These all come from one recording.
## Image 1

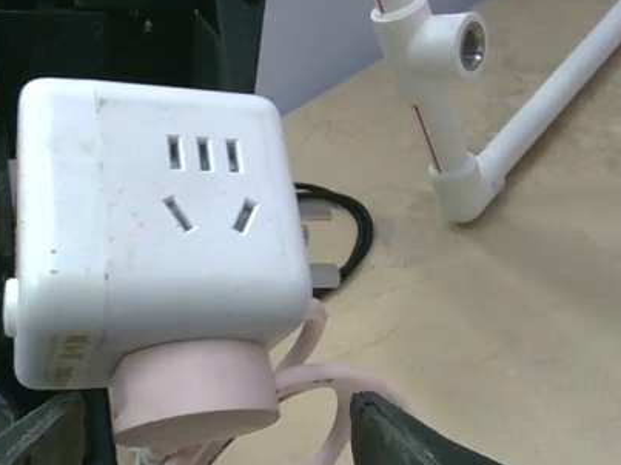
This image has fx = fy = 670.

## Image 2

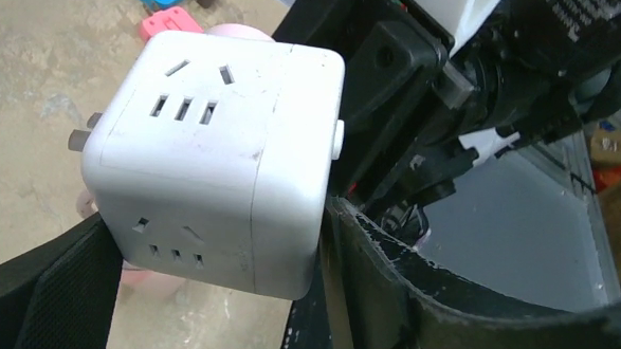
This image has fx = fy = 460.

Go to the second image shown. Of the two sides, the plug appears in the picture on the left.
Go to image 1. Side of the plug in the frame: left.
